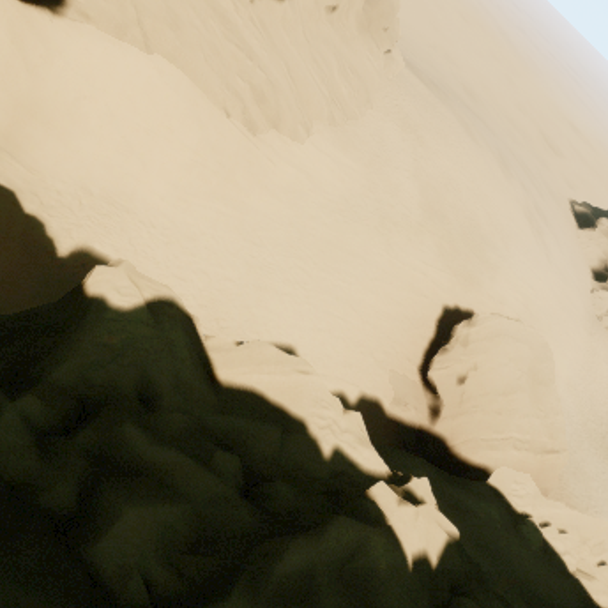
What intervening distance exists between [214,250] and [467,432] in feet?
50.3

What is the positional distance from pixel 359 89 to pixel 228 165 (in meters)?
13.9

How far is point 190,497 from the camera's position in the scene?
740cm

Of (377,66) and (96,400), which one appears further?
(377,66)

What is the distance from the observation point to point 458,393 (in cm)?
2986

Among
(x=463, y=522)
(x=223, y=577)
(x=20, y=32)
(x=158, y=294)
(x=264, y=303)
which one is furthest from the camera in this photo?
(x=264, y=303)

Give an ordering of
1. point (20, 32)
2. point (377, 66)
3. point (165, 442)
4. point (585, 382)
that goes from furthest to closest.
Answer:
1. point (585, 382)
2. point (377, 66)
3. point (20, 32)
4. point (165, 442)

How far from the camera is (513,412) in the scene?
29.6m

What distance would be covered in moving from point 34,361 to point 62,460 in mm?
1961

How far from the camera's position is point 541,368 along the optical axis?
106 ft

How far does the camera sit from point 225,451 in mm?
8475

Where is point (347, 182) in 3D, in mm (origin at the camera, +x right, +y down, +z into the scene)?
(2524, -7205, 32709)

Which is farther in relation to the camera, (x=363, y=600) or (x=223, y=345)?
(x=223, y=345)

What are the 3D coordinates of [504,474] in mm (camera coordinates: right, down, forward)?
(6706, 5618, 19485)

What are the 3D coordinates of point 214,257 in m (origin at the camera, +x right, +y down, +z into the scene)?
(-4.06, -2.21, 25.50)

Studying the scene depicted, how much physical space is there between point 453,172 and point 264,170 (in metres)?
19.6

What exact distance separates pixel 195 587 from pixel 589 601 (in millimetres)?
15952

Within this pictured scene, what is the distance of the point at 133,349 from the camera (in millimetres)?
8953

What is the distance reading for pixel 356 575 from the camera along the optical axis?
6.91m

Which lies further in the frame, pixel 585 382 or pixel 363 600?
pixel 585 382

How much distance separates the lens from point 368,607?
6981 mm

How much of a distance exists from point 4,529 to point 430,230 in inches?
1331

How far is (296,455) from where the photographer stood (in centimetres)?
926
